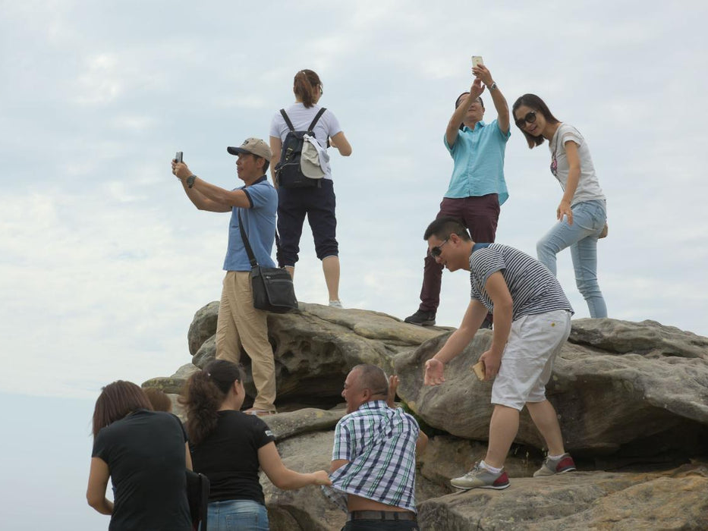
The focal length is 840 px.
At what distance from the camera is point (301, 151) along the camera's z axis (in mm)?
10423

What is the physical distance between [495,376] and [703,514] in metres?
1.82

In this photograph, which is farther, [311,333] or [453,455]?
[311,333]

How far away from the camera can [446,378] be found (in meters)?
8.24

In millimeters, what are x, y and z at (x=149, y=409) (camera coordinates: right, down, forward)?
(-1229, 862, 5042)

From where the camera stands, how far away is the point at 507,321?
6494 millimetres

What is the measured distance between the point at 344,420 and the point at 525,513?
1692mm

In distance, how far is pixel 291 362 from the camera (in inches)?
424

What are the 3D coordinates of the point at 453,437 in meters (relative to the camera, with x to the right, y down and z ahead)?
(1.01, 1.74, 8.54)

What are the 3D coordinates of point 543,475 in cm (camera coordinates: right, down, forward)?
(164, 182, 733)

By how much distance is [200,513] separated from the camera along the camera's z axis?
502 cm

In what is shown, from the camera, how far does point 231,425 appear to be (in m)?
5.47

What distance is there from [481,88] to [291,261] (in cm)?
321

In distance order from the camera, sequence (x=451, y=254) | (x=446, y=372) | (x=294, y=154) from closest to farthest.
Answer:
(x=451, y=254) < (x=446, y=372) < (x=294, y=154)

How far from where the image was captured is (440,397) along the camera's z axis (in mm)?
8111

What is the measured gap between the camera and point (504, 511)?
6.39 m

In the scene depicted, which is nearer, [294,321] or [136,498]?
[136,498]

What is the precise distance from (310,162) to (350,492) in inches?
218

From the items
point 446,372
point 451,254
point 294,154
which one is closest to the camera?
point 451,254

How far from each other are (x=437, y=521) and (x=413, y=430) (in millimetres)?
1294

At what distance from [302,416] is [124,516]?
4.81 m

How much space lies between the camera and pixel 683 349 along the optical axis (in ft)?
27.8

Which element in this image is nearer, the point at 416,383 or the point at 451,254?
the point at 451,254
